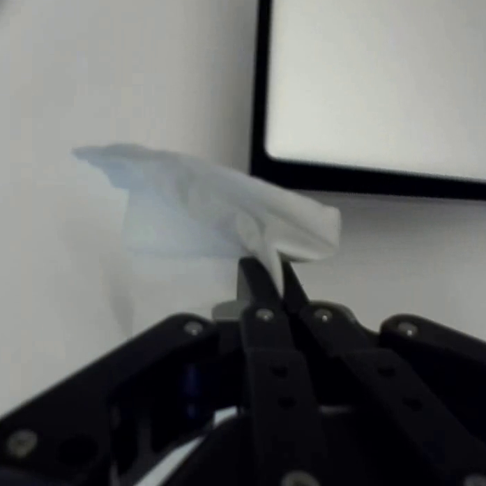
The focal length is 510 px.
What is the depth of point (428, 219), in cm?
22.8
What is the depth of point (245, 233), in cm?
16.8
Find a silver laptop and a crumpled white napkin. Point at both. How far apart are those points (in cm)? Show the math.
Silver laptop: pixel (445, 74), depth ~ 18.9 cm
Crumpled white napkin: pixel (201, 200), depth ~ 17.3 cm
Difference in the image plane ~ 10.3 cm
Depth difference = 18.9 - 17.3 = 1.6 cm
Distance = sqrt(difference in the image plane**2 + depth difference**2) = sqrt(10.3**2 + 1.6**2) = 10.4 cm
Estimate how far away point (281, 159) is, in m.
0.182
